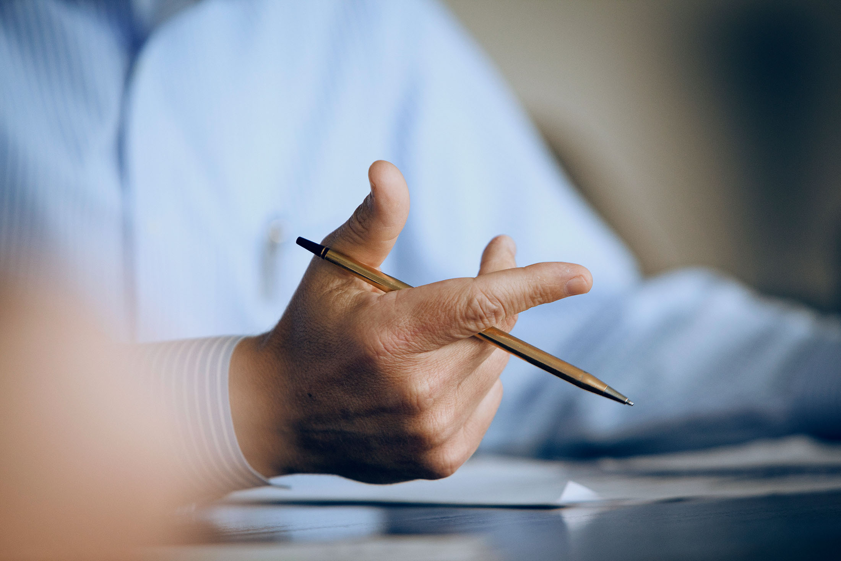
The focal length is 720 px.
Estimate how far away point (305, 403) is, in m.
0.266
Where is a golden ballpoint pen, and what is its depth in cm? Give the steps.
Location: (484, 335)
Edges: (297, 239), (631, 404)
Apparent span = sqrt((631 - 297)^2 + (404 - 239)^2) = 373 px
True span ≈ 13.2 cm
Distance from the camera = focal length * true span / apparent span = 720 * 13.2 / 373 = 25.5 cm
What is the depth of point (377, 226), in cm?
25.3
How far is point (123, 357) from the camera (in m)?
0.303
